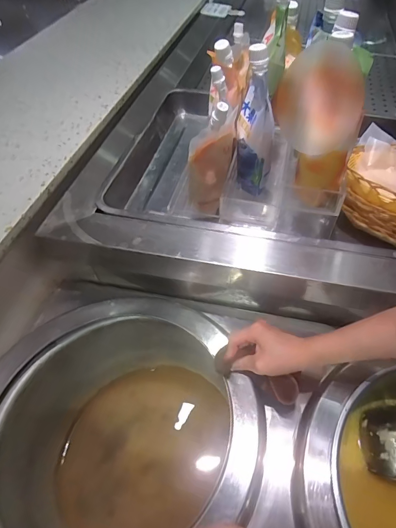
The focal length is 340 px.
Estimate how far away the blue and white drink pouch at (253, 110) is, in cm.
47.6
